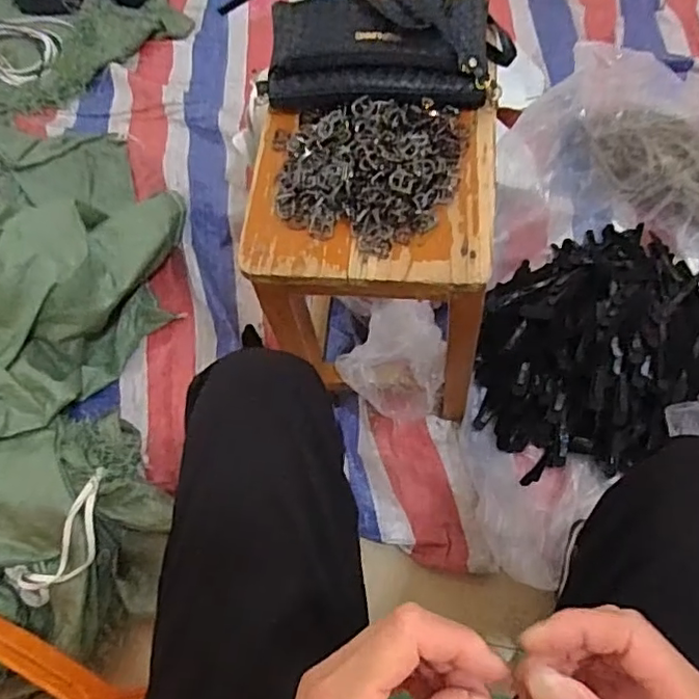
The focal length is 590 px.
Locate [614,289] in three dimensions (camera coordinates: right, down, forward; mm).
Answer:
(372, -84, 824)

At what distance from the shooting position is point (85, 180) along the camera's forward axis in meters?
1.081

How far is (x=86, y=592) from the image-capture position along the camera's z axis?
725mm

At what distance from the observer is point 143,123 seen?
1.148m

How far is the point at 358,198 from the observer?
532 millimetres

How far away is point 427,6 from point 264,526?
497 mm

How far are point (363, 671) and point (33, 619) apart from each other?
2.320ft

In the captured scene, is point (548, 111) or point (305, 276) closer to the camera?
point (305, 276)

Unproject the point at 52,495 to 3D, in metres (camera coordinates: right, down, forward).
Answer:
(-0.369, 0.183, 0.742)

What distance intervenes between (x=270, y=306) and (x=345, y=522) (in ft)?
0.791

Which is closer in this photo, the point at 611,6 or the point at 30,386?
the point at 30,386

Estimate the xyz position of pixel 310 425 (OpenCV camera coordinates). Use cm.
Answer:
(-2.9, 5.6, 43.2)

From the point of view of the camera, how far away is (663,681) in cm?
21.2

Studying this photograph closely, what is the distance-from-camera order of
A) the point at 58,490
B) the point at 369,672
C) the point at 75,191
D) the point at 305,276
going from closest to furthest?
the point at 369,672, the point at 305,276, the point at 58,490, the point at 75,191

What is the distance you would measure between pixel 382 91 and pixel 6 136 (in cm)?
89.4

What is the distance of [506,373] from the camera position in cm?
83.8

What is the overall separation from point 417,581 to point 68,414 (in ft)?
1.761

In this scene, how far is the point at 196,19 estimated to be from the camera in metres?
1.300

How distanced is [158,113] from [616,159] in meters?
0.818

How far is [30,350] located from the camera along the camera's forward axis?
2.764 feet

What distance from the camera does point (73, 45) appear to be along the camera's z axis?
4.104ft

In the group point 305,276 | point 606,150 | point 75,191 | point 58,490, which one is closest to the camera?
point 305,276

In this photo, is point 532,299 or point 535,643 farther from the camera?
point 532,299
